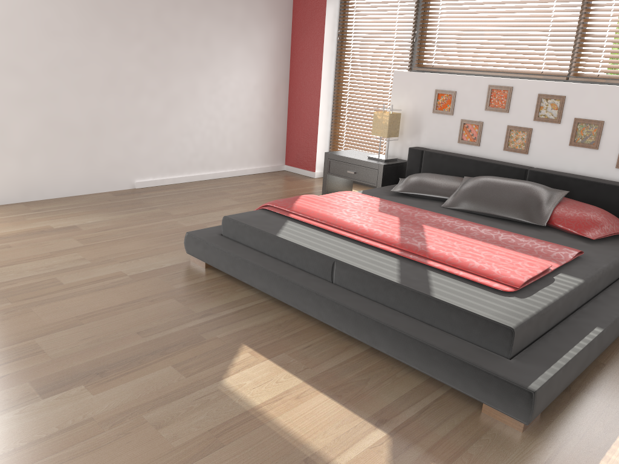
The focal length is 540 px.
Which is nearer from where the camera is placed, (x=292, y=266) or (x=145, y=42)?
(x=292, y=266)

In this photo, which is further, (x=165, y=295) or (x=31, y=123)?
(x=31, y=123)

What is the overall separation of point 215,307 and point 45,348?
0.80 metres

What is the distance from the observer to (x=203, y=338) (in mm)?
2427

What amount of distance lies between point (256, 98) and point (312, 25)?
0.96m

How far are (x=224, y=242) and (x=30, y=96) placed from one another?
2278 millimetres

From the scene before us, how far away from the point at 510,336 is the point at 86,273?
2.28 metres

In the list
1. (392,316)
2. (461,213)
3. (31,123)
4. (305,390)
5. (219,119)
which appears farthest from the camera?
(219,119)

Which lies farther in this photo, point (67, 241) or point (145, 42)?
point (145, 42)

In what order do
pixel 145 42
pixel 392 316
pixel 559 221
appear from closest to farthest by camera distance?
pixel 392 316 < pixel 559 221 < pixel 145 42

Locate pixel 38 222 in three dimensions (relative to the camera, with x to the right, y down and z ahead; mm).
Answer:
(-1957, -68, 3869)

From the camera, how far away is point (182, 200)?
471 cm

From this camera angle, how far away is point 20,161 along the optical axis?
425 centimetres

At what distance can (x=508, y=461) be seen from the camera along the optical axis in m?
1.78

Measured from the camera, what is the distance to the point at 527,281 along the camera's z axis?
7.98 ft

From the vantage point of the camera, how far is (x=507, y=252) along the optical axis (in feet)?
8.96

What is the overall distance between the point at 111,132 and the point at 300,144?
6.97 feet

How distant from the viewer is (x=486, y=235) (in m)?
3.08

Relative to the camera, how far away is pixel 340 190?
5.31m

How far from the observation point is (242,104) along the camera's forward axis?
222 inches

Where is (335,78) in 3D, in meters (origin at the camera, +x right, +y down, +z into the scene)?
(0.28, -1.65, 5.76)

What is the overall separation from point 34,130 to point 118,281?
6.66 feet

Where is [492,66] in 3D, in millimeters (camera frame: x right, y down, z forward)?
(1541, -1393, 4518)
